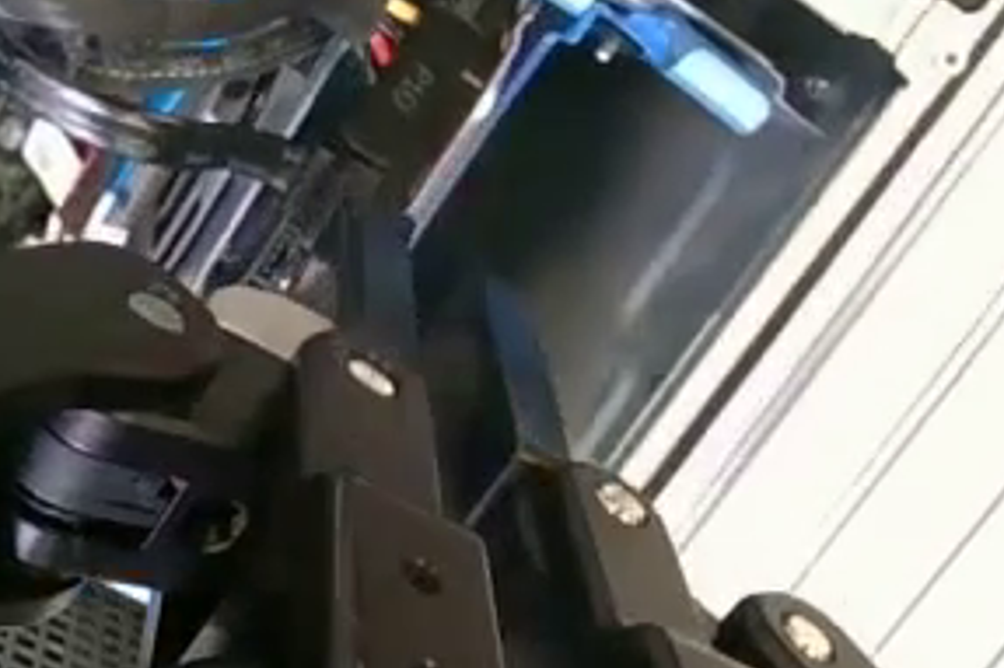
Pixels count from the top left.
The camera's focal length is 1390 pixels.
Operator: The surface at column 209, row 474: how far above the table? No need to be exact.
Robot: It's 10 inches up.
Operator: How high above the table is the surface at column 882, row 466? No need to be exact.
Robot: It's 0 inches up.
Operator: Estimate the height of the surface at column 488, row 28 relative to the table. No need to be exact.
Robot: Its height is 6 inches.
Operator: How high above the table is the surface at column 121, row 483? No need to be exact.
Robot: It's 10 inches up.
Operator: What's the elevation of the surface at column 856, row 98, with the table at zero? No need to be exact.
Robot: It's 6 inches up.
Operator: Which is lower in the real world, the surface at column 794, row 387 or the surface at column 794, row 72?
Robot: It's the surface at column 794, row 387.
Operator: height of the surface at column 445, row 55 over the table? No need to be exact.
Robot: Its height is 6 inches.
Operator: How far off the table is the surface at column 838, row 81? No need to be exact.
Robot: It's 6 inches up.
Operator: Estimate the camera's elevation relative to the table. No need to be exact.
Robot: It's 14 inches up.
